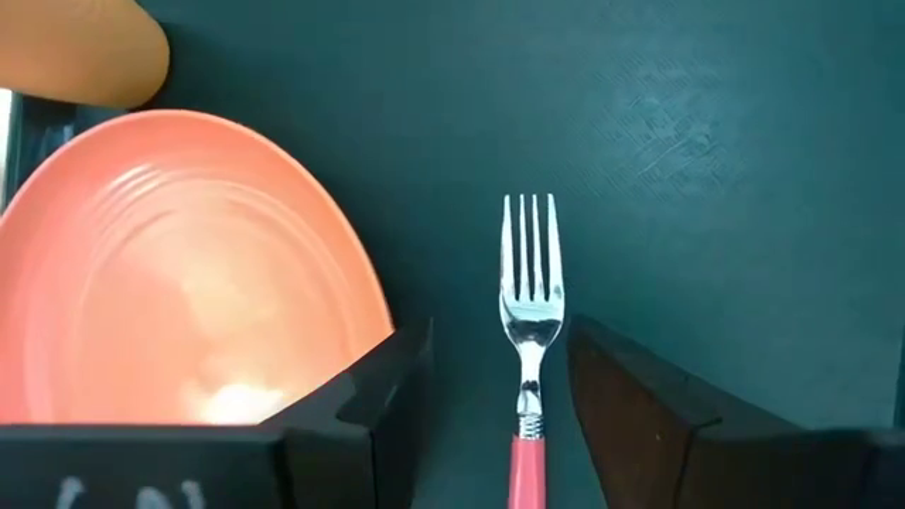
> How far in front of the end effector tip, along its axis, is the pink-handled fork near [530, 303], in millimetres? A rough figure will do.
81
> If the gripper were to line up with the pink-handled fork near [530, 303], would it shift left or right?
right
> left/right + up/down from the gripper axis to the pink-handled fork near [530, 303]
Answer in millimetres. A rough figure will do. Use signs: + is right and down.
20, 30
